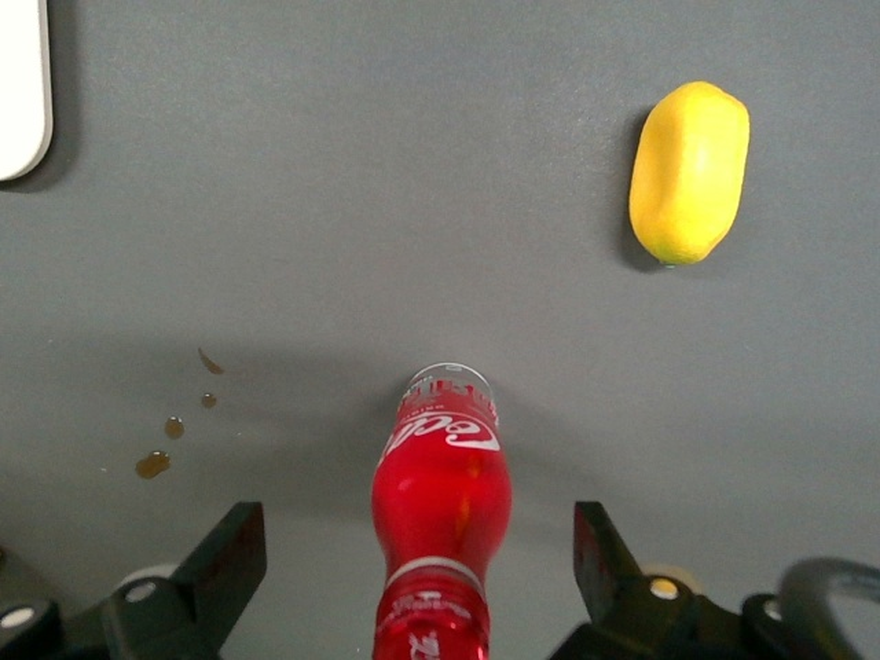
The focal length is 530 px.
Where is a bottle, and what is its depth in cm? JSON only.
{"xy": [442, 481], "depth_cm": 16.8}
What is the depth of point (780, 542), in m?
0.31
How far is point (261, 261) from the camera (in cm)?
28.7
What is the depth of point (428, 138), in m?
0.28
